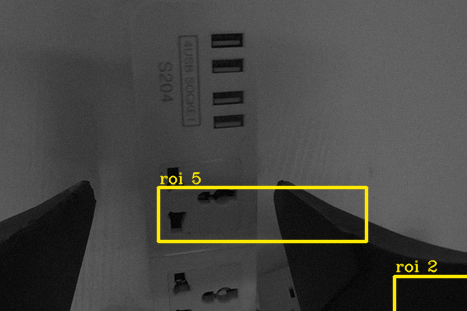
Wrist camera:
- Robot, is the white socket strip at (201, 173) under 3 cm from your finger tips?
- yes
